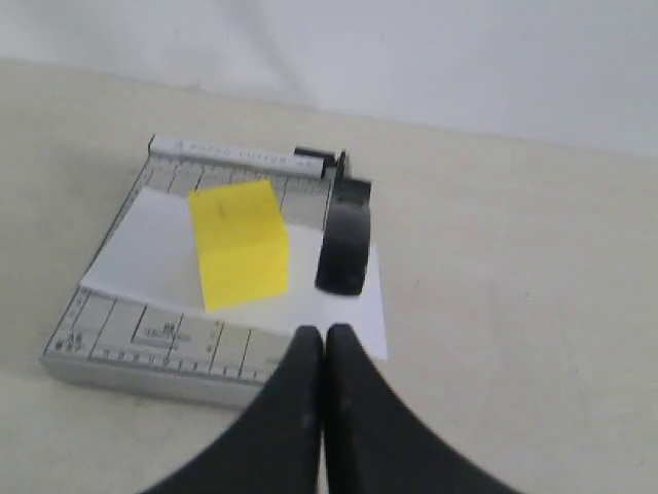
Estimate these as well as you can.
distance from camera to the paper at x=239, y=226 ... 14in.
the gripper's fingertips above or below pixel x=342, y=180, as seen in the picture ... Below.
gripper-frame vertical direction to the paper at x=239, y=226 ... Down.
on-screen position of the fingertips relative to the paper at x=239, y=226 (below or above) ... Below.
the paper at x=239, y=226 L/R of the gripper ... Left.
